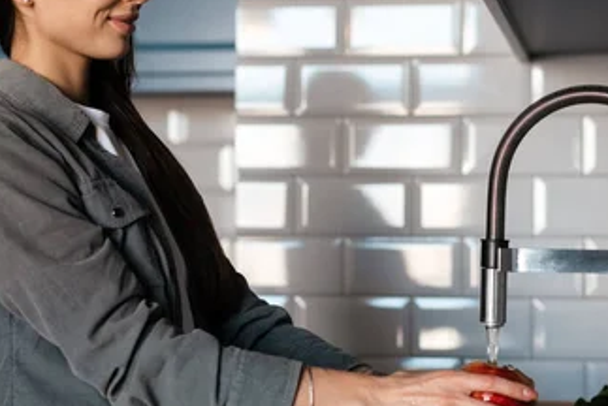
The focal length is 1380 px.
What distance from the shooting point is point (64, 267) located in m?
1.41

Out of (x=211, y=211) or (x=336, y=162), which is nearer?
(x=336, y=162)

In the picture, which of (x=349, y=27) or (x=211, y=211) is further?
(x=211, y=211)

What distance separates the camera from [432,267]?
7.52ft

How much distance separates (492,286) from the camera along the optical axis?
144cm

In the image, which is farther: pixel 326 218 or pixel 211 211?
pixel 211 211

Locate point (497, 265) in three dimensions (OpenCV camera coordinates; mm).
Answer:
(202, 66, 1435)

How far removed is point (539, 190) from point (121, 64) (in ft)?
2.49

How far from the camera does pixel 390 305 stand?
7.53 ft

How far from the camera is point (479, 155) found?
228 centimetres

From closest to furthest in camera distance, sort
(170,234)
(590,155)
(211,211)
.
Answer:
1. (170,234)
2. (590,155)
3. (211,211)

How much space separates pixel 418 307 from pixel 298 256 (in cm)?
22

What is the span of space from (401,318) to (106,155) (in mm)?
794

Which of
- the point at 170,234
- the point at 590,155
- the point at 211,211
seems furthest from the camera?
the point at 211,211

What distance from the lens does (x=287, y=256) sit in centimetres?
232

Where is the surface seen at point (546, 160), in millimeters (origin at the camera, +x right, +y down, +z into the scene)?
(399, -70, 2263)

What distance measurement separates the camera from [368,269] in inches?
90.9

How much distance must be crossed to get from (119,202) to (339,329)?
79 centimetres

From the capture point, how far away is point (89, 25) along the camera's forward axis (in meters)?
1.69

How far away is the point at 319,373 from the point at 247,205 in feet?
3.14

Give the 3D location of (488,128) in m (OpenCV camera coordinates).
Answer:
(0.31, -0.12, 2.28)

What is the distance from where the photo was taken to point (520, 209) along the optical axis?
2.27 m

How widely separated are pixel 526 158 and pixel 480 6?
0.26 metres
